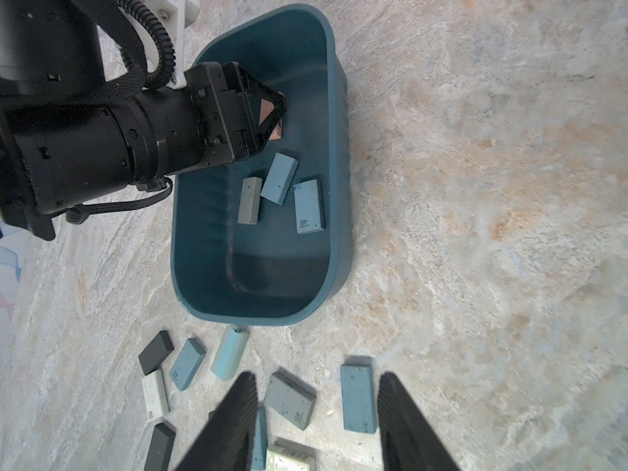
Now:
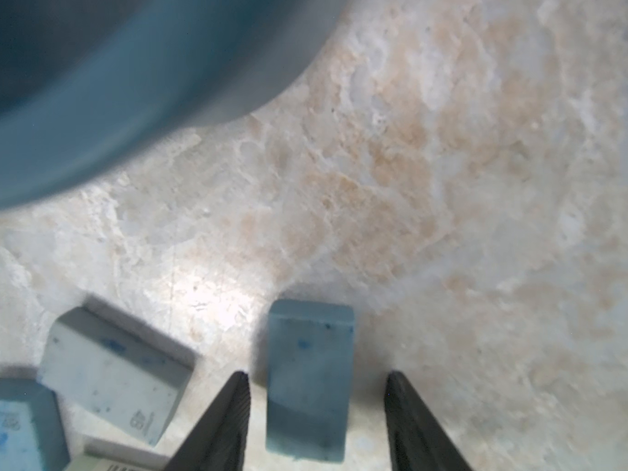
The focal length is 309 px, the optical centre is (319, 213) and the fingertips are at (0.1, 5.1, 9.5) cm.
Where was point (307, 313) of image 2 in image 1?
[352, 365]
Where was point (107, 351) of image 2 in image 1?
[287, 386]
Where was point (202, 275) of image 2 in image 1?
[318, 355]
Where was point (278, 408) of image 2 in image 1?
[346, 408]
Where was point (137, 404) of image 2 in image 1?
[297, 409]
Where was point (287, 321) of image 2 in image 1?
[345, 368]
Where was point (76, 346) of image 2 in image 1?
[277, 384]
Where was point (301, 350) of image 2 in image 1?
[351, 380]
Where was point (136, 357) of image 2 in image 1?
[297, 389]
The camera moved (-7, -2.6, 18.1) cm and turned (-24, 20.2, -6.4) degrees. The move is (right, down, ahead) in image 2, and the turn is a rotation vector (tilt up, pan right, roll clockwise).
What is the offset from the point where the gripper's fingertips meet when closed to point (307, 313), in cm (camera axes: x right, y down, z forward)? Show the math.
In image 1: (352, 365)
Lens distortion: small, but non-square pixels can throw off triangulation
Estimated depth: about 8.9 cm
Right of the camera: about -0.3 cm
Down from the camera: about 2.7 cm
Offset = (right, down, depth) - fingertips = (-0.3, 2.7, 8.9) - (0.1, 5.1, 9.5) = (-0.4, -2.4, -0.6) cm
Between the fingers? no
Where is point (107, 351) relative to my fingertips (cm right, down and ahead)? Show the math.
In image 1: (287, 386)
Lens distortion: small, but non-square pixels can throw off triangulation
Estimated depth: about 9.6 cm
Right of the camera: about -6.6 cm
Down from the camera: about 4.0 cm
Offset = (right, down, depth) - fingertips = (-6.6, 4.0, 9.6) - (0.1, 5.1, 9.5) = (-6.7, -1.1, 0.1) cm
Between the fingers? no
